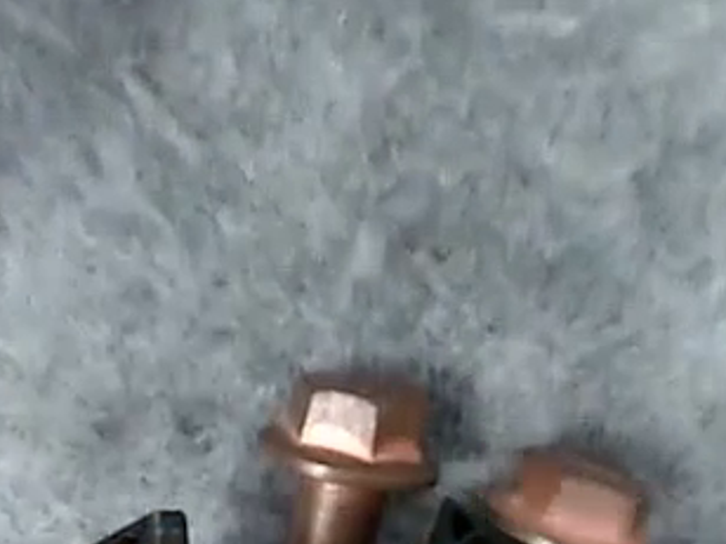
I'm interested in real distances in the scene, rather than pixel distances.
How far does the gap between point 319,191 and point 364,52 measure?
16 millimetres

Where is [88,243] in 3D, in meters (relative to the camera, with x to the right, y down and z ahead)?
(-0.033, -0.004, 0.127)

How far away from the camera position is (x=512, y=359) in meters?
0.13

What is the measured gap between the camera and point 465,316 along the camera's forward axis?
0.417ft

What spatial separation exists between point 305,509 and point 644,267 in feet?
0.16

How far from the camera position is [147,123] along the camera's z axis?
0.13 meters

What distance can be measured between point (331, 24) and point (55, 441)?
0.06 meters

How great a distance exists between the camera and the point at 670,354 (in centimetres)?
12.7

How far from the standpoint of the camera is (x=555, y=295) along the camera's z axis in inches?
5.00

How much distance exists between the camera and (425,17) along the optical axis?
127 millimetres

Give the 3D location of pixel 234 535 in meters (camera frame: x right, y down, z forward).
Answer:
(-0.015, 0.032, 0.128)

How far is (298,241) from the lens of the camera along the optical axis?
0.415ft

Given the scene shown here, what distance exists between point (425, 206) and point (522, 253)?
0.040 feet

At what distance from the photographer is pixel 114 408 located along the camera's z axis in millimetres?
127
